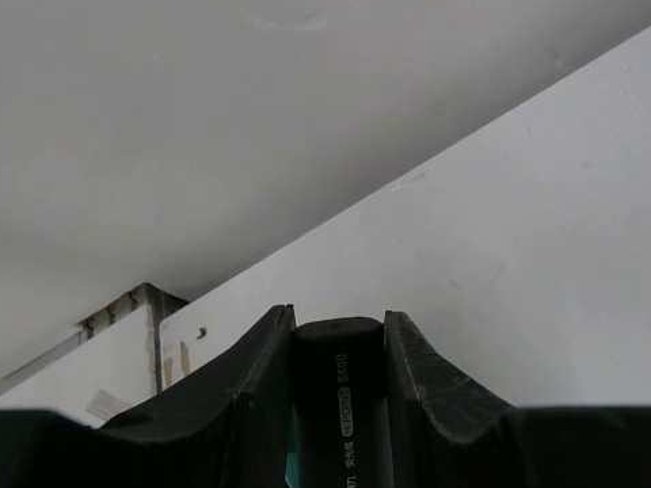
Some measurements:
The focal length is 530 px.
Distance between point (247, 191) and point (520, 170) please
I need it in centimeters. 19 cm
Distance between point (162, 236) and point (227, 271) please
I need it in centimeters. 7 cm
Distance between point (163, 105) and point (193, 182) please
I need it in centimeters. 7 cm
